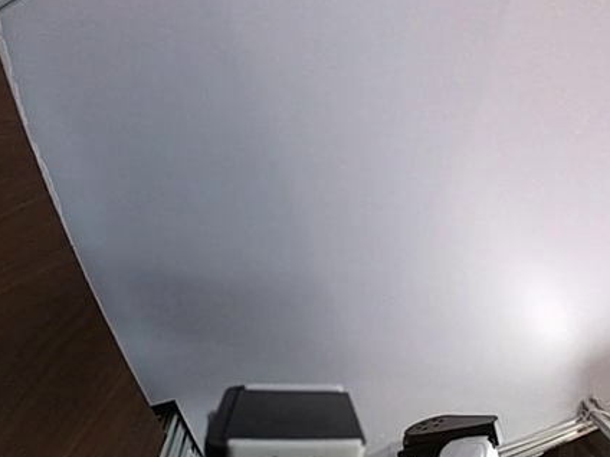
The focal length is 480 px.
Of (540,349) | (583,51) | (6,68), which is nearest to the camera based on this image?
(6,68)

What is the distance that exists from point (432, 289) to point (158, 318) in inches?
16.58

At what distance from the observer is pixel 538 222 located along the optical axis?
0.709m

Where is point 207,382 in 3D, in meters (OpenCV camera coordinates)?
(-0.154, 0.244, 0.730)

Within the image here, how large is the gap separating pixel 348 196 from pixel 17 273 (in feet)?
1.468

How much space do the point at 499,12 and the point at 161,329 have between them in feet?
2.336

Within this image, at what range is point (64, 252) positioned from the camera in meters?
0.586

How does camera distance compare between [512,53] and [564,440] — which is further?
[564,440]

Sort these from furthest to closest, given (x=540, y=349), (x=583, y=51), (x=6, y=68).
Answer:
(x=540, y=349), (x=583, y=51), (x=6, y=68)

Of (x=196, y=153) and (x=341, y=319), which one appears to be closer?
(x=196, y=153)

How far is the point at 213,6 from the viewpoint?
2.068 ft

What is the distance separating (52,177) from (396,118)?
51.2 cm

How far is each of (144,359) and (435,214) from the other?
502 mm

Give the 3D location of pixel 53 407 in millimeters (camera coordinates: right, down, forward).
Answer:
(-268, 186, 441)

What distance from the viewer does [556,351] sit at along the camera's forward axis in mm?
752

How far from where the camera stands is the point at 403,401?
0.752m

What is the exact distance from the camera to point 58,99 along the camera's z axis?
25.18 inches

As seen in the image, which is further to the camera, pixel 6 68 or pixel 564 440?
pixel 564 440

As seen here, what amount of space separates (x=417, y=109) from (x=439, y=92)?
0.139 ft

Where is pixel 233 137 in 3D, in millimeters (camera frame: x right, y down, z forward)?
(-98, -129, 666)

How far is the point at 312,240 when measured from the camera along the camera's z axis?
2.288ft

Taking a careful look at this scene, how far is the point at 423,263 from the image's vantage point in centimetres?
71.2

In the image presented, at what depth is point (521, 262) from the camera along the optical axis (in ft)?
2.360
